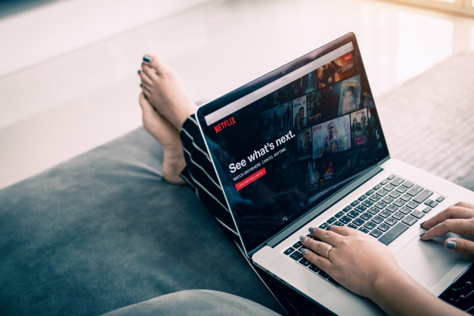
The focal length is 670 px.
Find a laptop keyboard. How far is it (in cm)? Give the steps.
Location: (377, 215)
Opposite edges: (291, 258), (432, 191)
Size in the image = sqrt((432 - 291)^2 + (258 - 191)^2) = 156 px
Real size: about 24.3 cm
Distance = focal length * real size / size in the image = 670 * 24.3 / 156 = 104.4 cm
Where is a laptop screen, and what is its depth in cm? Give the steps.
Location: (292, 138)
Opposite edges: (232, 209), (360, 60)
Size in the image = sqrt((360 - 232)^2 + (209 - 60)^2) = 196 px
Real size: about 30.9 cm
Distance = focal length * real size / size in the image = 670 * 30.9 / 196 = 105.6 cm
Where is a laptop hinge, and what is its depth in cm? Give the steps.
Location: (325, 205)
Opposite edges: (268, 245), (388, 158)
Size in the image = sqrt((388 - 268)^2 + (245 - 158)^2) = 148 px
Real size: about 24.0 cm
Distance = focal length * real size / size in the image = 670 * 24.0 / 148 = 108.6 cm
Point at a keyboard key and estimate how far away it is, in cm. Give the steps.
Location: (393, 233)
Opposite edges: (380, 242), (406, 225)
Size in the image = sqrt((406 - 380)^2 + (242 - 225)^2) = 31 px
Real size: about 4.6 cm
Distance = focal length * real size / size in the image = 670 * 4.6 / 31 = 99.4 cm
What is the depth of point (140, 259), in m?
1.11
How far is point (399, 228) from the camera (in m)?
1.01
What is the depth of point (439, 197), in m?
1.05
